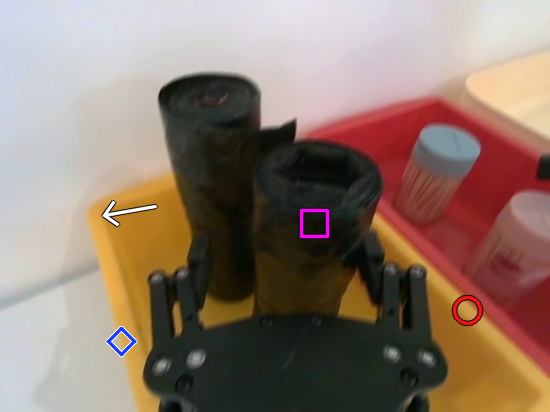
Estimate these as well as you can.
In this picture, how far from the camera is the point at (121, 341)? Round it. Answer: approx. 7 inches
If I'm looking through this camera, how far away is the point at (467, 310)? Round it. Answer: approx. 7 inches
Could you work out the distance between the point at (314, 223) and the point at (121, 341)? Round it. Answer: approx. 5 inches
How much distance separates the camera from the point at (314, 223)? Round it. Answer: approx. 4 inches
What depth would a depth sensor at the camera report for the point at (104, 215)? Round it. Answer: approx. 9 inches
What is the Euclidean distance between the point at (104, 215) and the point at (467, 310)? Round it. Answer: approx. 9 inches
